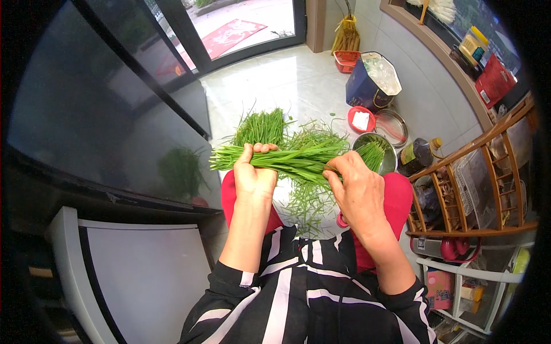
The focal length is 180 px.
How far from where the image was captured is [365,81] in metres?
0.761

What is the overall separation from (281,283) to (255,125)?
0.839 meters

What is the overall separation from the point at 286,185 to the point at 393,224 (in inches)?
23.05

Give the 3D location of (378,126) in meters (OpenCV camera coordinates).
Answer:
(0.640, -0.282, 0.928)

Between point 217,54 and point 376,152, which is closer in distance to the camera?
point 376,152

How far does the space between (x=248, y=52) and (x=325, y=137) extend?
0.914 meters

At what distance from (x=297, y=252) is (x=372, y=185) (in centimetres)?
29.3

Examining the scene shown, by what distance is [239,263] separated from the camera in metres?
0.273

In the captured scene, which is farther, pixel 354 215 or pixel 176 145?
pixel 176 145

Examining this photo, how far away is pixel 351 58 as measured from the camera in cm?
107.3

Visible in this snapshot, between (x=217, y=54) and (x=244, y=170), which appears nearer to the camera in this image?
(x=244, y=170)

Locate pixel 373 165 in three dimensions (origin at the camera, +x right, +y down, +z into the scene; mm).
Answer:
(512, -35, 813)

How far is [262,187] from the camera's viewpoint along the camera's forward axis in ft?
0.939

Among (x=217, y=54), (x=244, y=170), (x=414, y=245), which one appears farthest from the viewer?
(x=217, y=54)

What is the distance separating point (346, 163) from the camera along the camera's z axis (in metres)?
0.247

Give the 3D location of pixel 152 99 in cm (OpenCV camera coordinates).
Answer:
(-92.3, -55.0, 101.7)

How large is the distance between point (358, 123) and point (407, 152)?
1.102ft

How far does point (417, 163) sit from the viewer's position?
27.40 inches

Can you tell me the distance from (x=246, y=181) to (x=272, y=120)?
2.483ft

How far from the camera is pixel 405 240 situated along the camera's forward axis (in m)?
0.782

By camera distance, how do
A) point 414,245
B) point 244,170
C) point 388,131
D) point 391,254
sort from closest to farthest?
point 391,254, point 244,170, point 414,245, point 388,131

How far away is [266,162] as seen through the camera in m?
0.317

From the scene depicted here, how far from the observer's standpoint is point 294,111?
40.43 inches
